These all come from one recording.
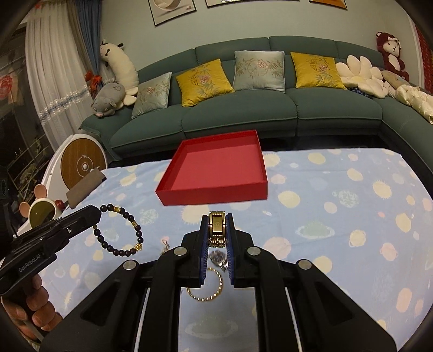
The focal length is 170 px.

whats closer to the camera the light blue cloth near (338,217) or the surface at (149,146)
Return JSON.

{"value": "light blue cloth near (338,217)"}

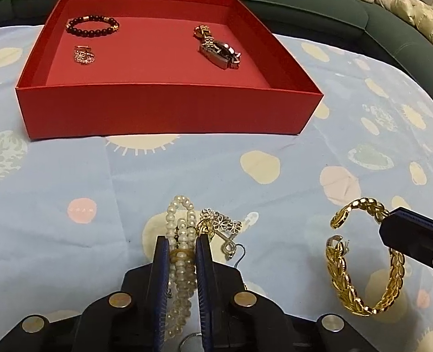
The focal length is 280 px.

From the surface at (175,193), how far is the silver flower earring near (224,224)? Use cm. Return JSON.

{"value_cm": 3.9}

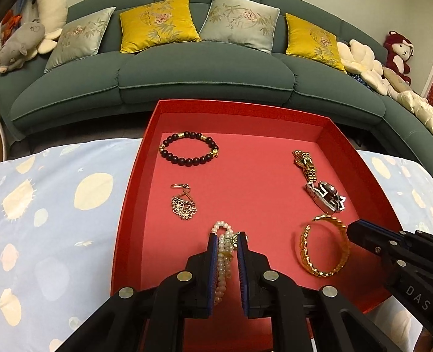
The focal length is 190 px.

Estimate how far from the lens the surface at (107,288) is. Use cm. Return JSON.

{"value_cm": 11.4}

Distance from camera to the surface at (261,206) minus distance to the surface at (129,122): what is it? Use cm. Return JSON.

{"value_cm": -77.6}

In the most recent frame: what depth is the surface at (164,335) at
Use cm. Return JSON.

{"value_cm": 4.3}

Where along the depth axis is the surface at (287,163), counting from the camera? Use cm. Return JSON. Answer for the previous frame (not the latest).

{"value_cm": 23.8}

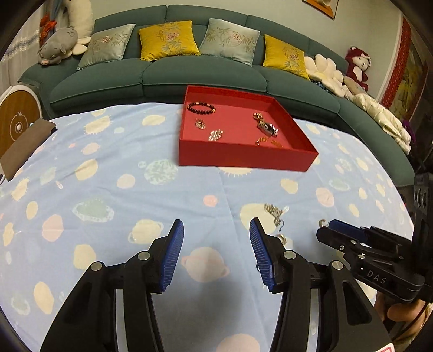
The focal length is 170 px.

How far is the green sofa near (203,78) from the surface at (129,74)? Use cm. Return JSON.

{"value_cm": 41.1}

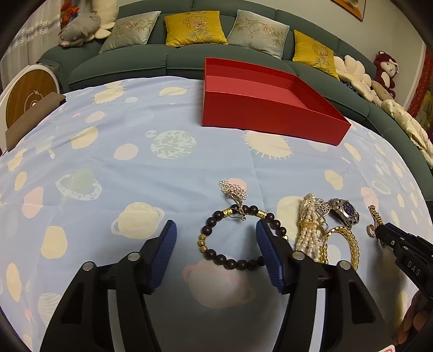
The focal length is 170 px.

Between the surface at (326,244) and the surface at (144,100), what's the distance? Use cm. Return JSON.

{"value_cm": 32.3}

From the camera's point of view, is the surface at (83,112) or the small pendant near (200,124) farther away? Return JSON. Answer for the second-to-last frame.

{"value": "surface at (83,112)"}

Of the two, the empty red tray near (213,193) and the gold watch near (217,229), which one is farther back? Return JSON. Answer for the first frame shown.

{"value": "empty red tray"}

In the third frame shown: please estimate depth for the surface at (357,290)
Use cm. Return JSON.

{"value_cm": 11.9}

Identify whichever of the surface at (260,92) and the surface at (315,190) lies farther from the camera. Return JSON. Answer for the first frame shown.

{"value": "surface at (260,92)"}

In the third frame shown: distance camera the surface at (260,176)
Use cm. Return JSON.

{"value_cm": 20.9}

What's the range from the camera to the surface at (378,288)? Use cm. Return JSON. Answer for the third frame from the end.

{"value_cm": 11.6}

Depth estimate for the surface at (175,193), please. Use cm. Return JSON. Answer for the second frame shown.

{"value_cm": 19.0}

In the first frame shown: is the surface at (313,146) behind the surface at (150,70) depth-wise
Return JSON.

{"value": false}

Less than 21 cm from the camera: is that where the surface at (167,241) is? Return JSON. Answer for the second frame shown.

{"value": true}

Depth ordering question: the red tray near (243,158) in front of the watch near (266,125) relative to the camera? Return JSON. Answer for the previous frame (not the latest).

{"value": true}

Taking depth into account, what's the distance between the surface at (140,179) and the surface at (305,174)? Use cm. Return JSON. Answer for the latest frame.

{"value_cm": 18.0}

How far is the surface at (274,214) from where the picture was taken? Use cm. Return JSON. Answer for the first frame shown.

{"value_cm": 29.9}

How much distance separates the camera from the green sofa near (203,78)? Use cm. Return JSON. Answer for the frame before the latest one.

{"value_cm": 76.5}

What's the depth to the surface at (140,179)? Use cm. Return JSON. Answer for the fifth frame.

{"value_cm": 14.7}

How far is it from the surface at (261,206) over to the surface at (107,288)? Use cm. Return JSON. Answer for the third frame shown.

{"value_cm": 15.9}

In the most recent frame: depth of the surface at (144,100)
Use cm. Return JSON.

{"value_cm": 24.6}

